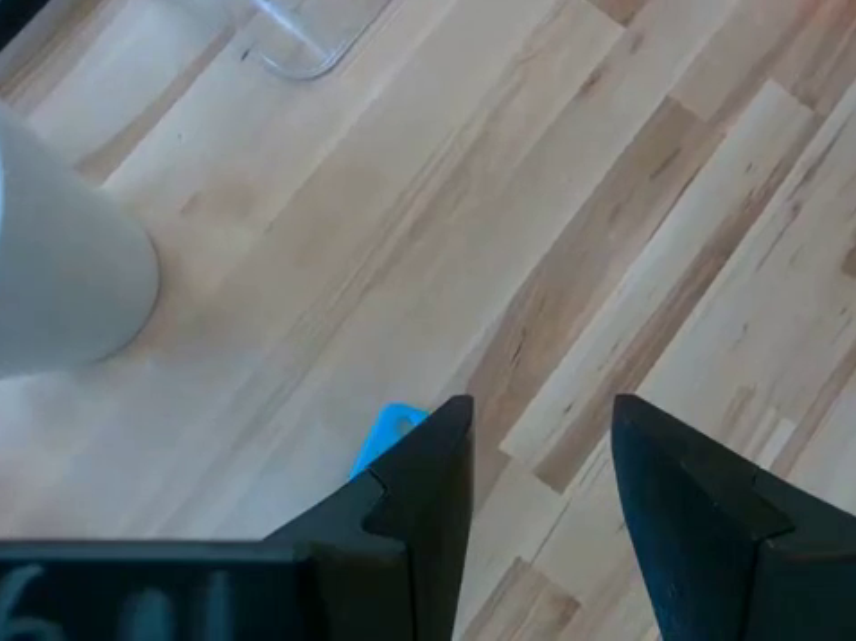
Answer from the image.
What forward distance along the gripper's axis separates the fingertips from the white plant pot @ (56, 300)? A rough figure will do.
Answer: 12cm
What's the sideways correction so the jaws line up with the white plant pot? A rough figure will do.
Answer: left: 18cm
